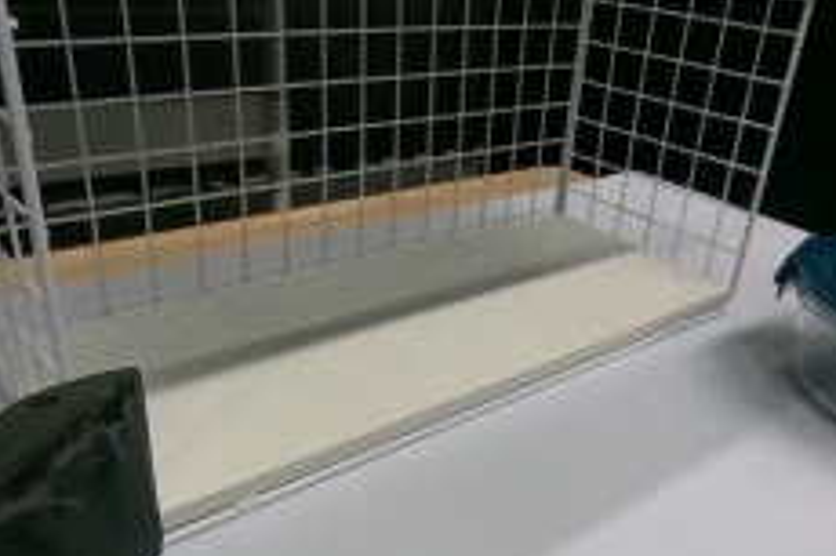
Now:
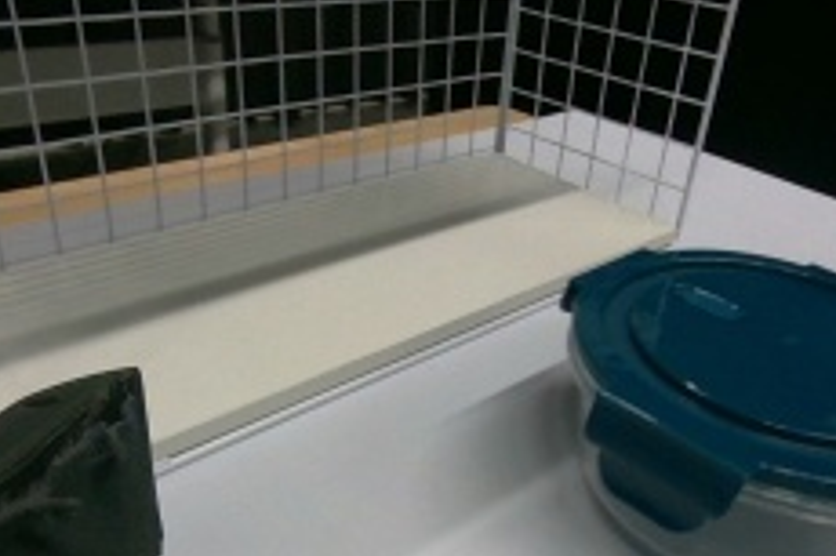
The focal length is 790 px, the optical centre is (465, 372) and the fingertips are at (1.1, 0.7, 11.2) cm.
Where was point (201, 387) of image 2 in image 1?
[284, 431]
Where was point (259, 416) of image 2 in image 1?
[338, 459]
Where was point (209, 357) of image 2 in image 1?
[290, 404]
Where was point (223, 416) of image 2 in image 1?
[305, 458]
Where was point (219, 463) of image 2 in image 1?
[303, 502]
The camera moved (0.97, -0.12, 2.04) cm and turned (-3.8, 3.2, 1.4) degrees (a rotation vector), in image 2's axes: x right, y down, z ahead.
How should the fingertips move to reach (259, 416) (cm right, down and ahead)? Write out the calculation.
Same point in image 1: (338, 459)
Lens distortion: small
With the camera's turn undone = (338, 459) rotated by (3.8, -3.2, -1.4) degrees = (295, 411)
Parallax in x = 295 − 259 = 36 px
Pixels from centre = 295 − 465 = -170 px
Depth = (focal length × move right − pixels from centre × move ahead) / parallax = (790 × 0.97 − (-170) × 2.04) / 36 = (766.3 − (-346.8)) / 36 = 1113.1 / 36 = 30.9 cm
Right of the camera = (x − centre x) × depth / focal length = (259 − 465) × 30.9 / 790 = -8.1 cm
Down from the camera = (y − centre y) × depth / focal length = (416 − 372) × 30.9 / 790 = 1.7 cm
Offset = (right, down, depth) − fingertips = (-8.1, 1.7, 30.9) − (1.1, 0.7, 11.2) = (-9.2, 1.0, 19.7) cm
Between the fingers? no
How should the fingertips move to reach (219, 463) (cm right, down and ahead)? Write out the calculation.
Same point in image 1: (303, 502)
Lens distortion: small
With the camera's turn undone = (303, 502) rotated by (3.8, -3.2, -1.4) degrees = (261, 454)
Parallax in x = 261 − 219 = 42 px
Pixels from centre = 261 − 465 = -204 px
Depth = (focal length × move right − pixels from centre × move ahead) / parallax = (790 × 0.97 − (-204) × 2.04) / 42 = (766.3 − (-416.16)) / 42 = 1182.46 / 42 = 28.2 cm
Right of the camera = (x − centre x) × depth / focal length = (219 − 465) × 28.2 / 790 = -8.8 cm
Down from the camera = (y − centre y) × depth / focal length = (463 − 372) × 28.2 / 790 = 3.2 cm
Offset = (right, down, depth) − fingertips = (-8.8, 3.2, 28.2) − (1.1, 0.7, 11.2) = (-9.9, 2.5, 17.0) cm
Between the fingers? no
